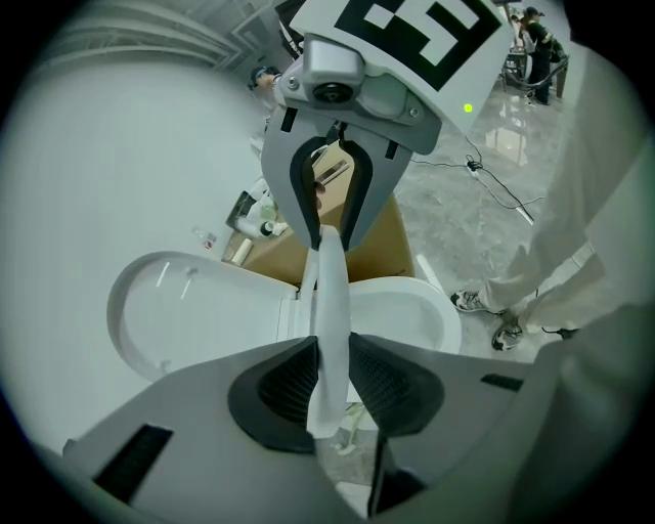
Looking at the spot at (x=374, y=276) and the seat located at (x=330, y=297), the one further back is the spot at (x=374, y=276).
distance from the spot at (x=383, y=128) to the seat located at (x=330, y=297) is roughly 12.3 centimetres
Looking through the camera, the spot at (x=288, y=185) is about 9.9 centimetres away.
